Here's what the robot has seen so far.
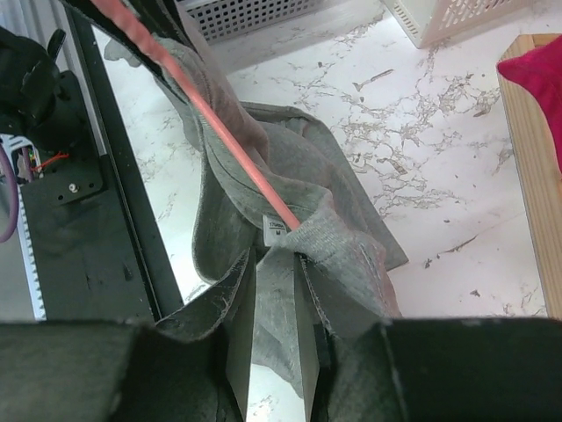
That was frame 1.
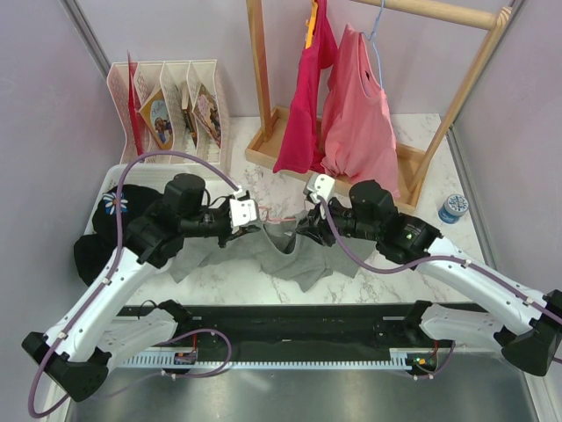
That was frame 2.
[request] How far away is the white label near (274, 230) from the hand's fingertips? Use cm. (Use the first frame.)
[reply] 3.8 cm.
